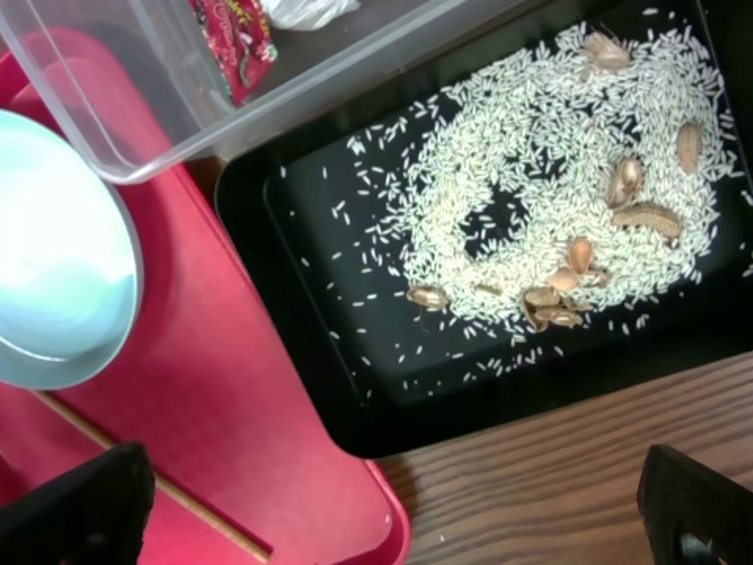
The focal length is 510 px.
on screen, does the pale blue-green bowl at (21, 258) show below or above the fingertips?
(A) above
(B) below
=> A
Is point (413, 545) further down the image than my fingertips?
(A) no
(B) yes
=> B
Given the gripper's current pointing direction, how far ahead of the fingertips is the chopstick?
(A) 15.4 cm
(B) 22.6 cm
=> B
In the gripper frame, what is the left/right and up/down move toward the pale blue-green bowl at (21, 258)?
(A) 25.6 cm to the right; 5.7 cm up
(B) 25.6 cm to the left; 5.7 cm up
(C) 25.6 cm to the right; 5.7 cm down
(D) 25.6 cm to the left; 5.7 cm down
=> D
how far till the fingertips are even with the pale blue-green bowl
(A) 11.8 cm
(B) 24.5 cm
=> B
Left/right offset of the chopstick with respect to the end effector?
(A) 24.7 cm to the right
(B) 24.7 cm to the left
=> B
